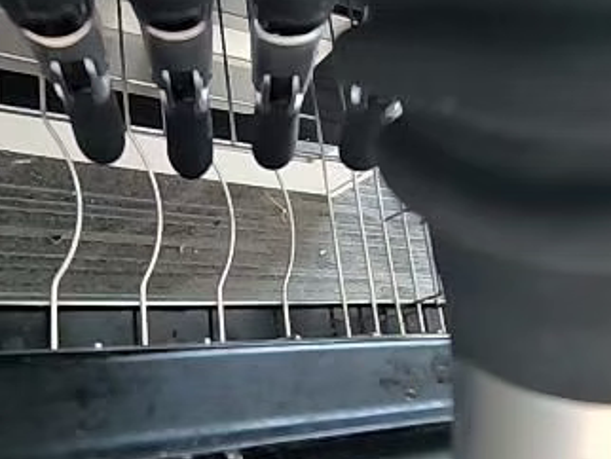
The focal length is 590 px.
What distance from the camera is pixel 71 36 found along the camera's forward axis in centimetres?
12.9

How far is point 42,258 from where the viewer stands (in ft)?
2.26

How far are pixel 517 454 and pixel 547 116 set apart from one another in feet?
0.14

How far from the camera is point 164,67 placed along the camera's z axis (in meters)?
0.15

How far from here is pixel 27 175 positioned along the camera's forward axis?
2.332ft

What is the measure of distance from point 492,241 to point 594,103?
1.6cm

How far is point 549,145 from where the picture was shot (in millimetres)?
54

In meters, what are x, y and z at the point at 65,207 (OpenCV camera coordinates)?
(-0.301, -0.026, 0.725)

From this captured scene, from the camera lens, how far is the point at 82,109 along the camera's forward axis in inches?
6.02

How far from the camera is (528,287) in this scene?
6.2 centimetres

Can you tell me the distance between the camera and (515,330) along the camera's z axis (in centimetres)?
6.6

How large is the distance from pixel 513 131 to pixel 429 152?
1.0 centimetres

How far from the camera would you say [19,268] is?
2.204 feet

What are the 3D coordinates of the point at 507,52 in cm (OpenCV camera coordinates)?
(1.6, -1.4, 5.2)

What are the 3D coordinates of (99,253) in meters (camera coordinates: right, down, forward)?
(-0.262, 0.031, 0.731)
